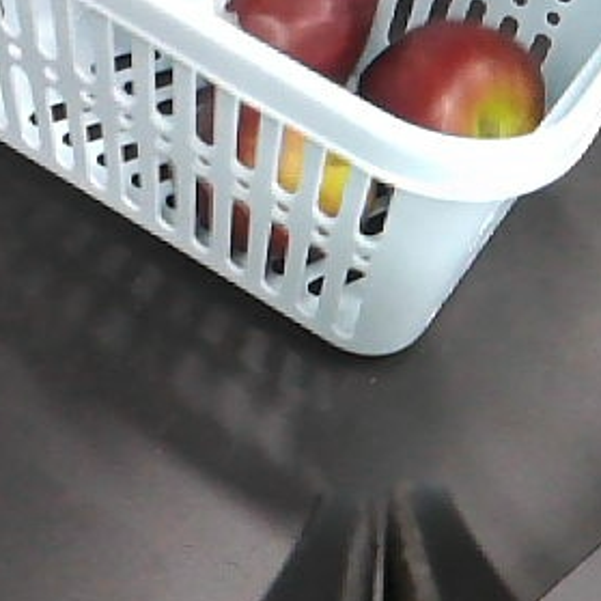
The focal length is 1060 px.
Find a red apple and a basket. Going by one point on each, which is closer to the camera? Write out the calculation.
Red apple: pixel (457, 78), depth ≈ 41.5 cm
Basket: pixel (89, 52), depth ≈ 37.0 cm
Comparison: 37.0 < 41.5
Closer: basket
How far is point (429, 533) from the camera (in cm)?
10.2
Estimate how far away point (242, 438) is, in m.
0.390
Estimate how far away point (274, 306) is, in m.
0.414
